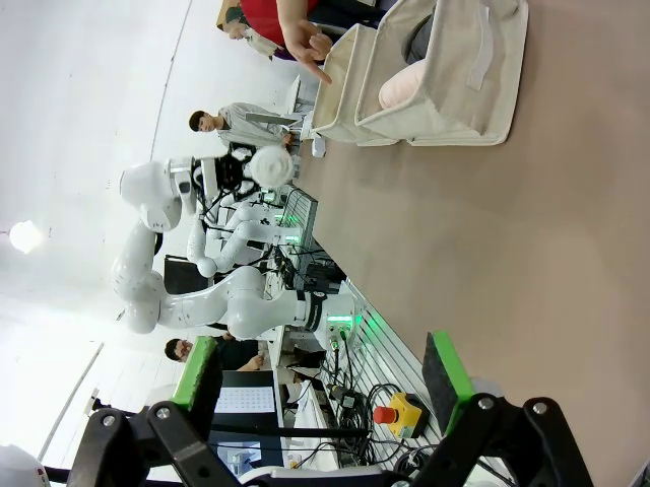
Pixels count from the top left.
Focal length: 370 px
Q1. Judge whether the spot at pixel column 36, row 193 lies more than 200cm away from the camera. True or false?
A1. True

